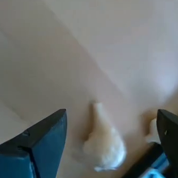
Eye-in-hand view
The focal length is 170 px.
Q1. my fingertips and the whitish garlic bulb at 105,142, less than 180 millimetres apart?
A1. Yes.

